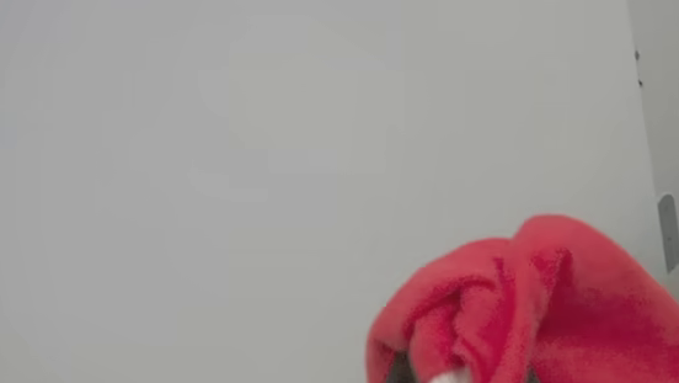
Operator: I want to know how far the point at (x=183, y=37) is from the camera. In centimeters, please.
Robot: Around 42.0cm.
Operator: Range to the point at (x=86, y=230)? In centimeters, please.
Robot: 41.7cm or so.
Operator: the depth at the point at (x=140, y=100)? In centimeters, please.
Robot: The point at (x=140, y=100) sits about 41.6cm away.
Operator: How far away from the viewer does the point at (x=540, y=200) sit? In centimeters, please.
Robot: I'd estimate 58.1cm.
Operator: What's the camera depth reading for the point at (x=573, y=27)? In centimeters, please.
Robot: It's about 55.3cm away.
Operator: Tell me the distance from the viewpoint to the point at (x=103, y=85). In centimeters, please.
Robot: The depth is 40.6cm.
